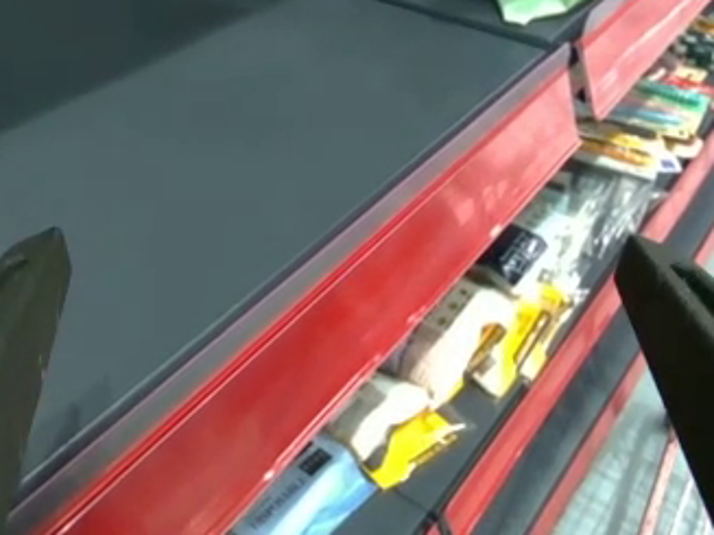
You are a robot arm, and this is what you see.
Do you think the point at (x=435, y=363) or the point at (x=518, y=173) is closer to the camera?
The point at (x=518, y=173).
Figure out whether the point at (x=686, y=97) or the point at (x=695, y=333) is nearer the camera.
Should be the point at (x=695, y=333).
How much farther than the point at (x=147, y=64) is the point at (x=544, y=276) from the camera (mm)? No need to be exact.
Roughly 435 mm farther from the camera.
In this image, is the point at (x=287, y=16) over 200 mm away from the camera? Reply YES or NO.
YES
